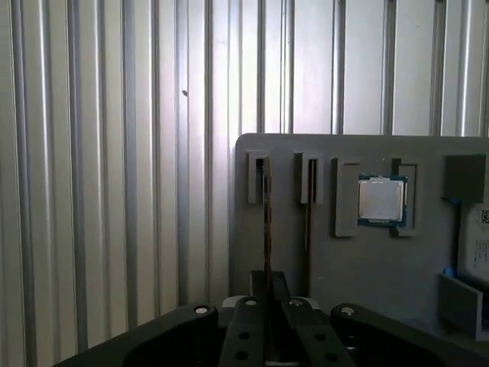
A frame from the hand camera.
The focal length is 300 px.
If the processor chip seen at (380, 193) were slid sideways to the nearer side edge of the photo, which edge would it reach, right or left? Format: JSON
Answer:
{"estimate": "right"}
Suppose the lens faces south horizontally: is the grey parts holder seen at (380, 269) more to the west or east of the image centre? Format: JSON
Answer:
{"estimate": "west"}
